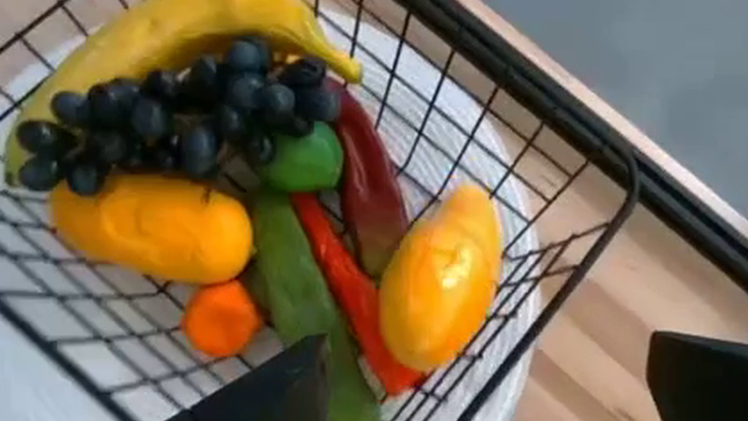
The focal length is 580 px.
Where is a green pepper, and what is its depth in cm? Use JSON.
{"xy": [306, 157], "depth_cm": 31.6}
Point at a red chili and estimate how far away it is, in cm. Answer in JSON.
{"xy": [359, 275], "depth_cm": 33.3}
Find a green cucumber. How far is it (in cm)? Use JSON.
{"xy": [295, 300], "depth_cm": 31.5}
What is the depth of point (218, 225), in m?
0.307
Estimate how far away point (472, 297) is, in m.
0.298
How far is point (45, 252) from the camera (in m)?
0.341
